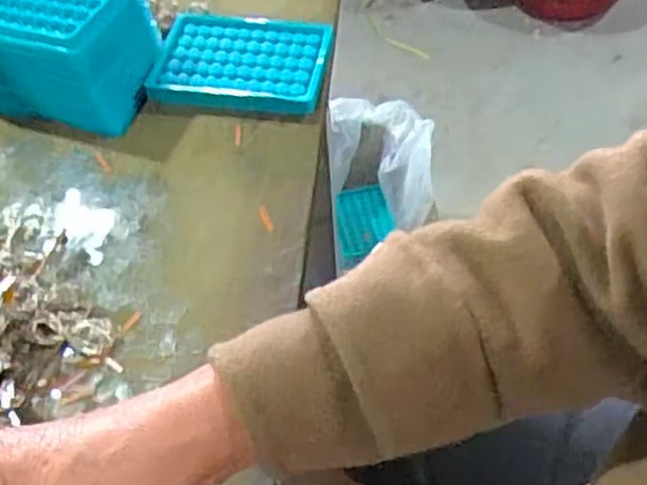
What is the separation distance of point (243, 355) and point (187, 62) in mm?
362

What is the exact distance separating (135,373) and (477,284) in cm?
22.6

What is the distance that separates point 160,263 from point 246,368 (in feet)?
0.730

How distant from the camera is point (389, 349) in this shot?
0.914ft

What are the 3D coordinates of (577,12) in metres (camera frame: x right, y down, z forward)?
(0.588, -0.533, 1.700)

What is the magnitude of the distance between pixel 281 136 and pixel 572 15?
1.390 meters

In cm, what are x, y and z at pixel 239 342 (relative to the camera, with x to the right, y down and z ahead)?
(-3.2, 3.9, 28.2)

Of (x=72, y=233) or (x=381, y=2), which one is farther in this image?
(x=381, y=2)

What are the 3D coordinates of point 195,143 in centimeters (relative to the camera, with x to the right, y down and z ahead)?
(-9.2, -7.1, 53.6)

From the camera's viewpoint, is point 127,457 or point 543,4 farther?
point 543,4

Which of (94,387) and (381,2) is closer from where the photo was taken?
(94,387)

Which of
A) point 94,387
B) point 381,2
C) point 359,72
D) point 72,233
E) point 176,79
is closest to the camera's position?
point 94,387

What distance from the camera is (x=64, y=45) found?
0.502 meters

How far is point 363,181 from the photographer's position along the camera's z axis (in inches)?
47.93

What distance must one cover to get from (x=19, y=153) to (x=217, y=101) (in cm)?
15.0

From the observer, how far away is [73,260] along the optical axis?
0.480 m

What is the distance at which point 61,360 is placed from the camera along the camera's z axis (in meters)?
0.428

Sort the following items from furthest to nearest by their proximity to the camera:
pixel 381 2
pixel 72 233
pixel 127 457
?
pixel 381 2
pixel 72 233
pixel 127 457

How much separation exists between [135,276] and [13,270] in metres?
0.072

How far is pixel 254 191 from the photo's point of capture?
513mm

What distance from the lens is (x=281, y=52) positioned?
0.582 meters

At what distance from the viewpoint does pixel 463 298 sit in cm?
29.0

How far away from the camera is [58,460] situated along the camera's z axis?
24.5 cm
